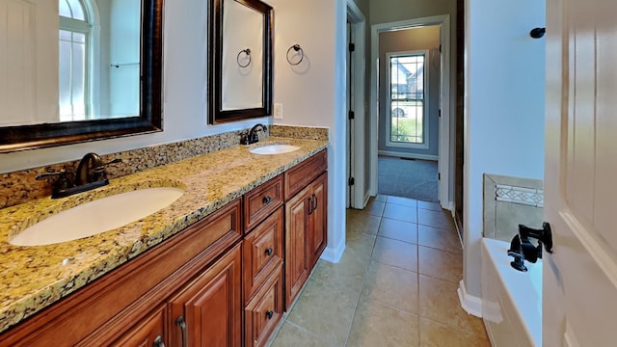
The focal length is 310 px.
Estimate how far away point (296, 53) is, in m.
2.311
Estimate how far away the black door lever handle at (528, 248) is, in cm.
78.4
